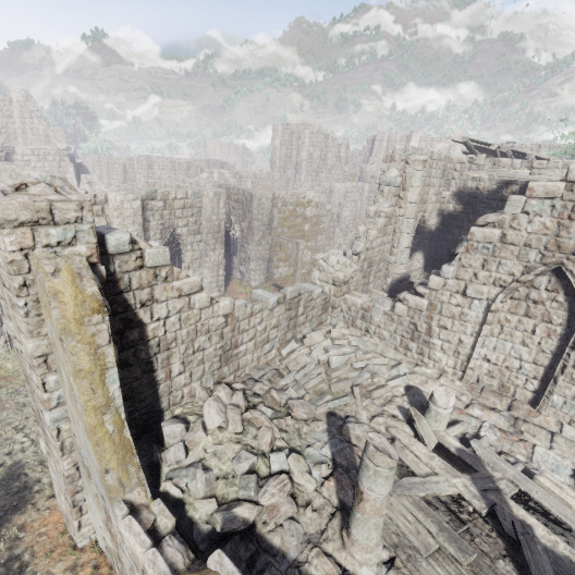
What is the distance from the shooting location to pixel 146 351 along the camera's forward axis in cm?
757

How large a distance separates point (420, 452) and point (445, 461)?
0.54 meters

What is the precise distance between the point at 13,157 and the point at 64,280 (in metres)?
30.7

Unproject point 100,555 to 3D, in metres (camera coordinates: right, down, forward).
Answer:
(-3.94, 5.66, 7.16)

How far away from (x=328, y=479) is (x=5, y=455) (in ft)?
29.3

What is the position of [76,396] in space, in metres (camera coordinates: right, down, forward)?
(-3.53, 1.83, 5.70)

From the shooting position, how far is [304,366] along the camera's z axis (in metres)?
10.8

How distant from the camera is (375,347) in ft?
38.4

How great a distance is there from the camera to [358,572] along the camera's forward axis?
5.80m

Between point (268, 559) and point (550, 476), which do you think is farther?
point (550, 476)

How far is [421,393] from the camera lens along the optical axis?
34.3 ft

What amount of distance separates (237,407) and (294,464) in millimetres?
1811

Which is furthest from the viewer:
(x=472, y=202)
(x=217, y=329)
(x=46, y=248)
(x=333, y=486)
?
(x=472, y=202)

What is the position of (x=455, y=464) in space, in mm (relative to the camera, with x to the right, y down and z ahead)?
(3746, 3955, 7869)

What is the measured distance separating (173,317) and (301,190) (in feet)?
61.6

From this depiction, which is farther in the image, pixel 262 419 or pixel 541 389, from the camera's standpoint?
pixel 541 389

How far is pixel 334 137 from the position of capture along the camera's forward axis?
40113 millimetres

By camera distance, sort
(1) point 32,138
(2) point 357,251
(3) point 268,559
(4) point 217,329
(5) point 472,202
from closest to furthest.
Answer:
(3) point 268,559 < (4) point 217,329 < (2) point 357,251 < (5) point 472,202 < (1) point 32,138

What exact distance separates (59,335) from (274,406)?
5423 millimetres

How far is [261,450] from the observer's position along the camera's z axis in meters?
7.48

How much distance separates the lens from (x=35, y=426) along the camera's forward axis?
10424mm

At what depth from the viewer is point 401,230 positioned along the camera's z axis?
15895mm

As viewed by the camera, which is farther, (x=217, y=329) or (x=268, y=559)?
(x=217, y=329)
